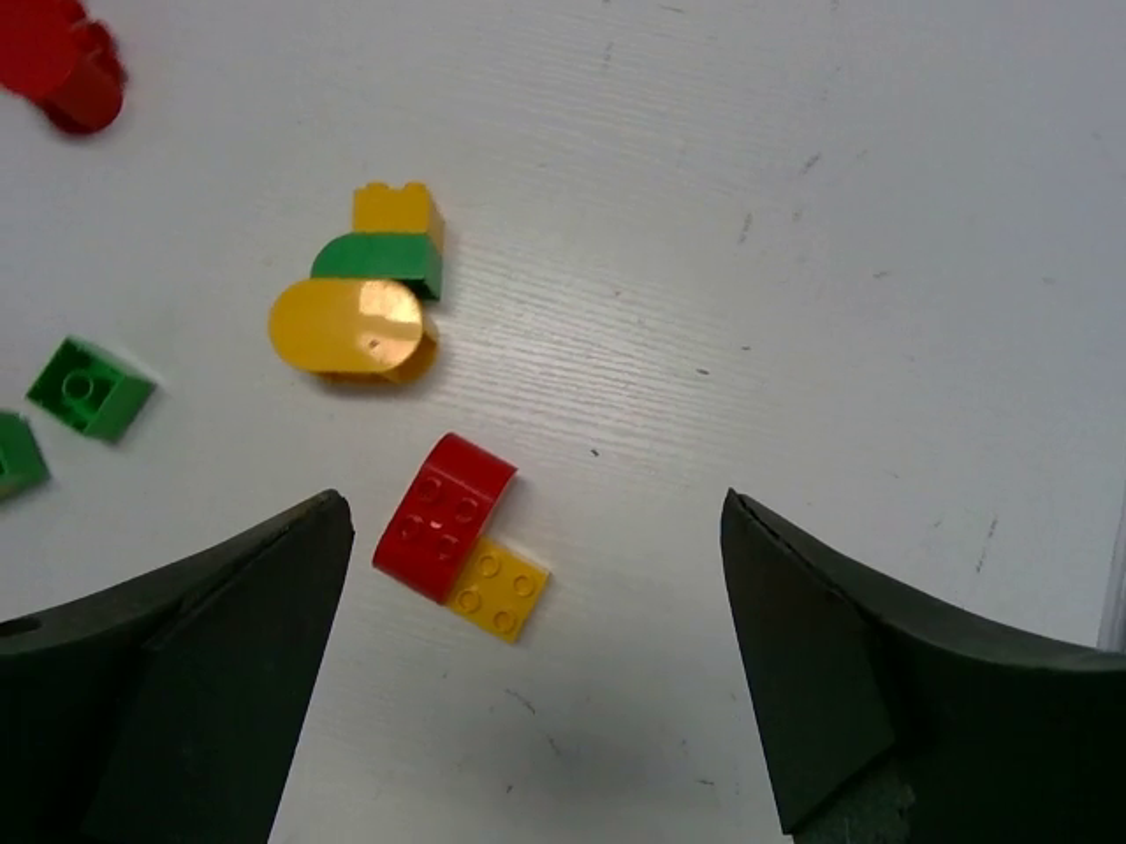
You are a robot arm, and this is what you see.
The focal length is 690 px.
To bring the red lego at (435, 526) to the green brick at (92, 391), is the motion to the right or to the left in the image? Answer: Left.
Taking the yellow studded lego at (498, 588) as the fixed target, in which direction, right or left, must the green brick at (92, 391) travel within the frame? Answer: Right.
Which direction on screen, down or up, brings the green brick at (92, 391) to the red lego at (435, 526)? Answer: Down.
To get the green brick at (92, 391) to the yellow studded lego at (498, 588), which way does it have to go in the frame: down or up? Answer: Down.
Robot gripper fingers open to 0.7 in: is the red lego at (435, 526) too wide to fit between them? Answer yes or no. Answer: Yes.
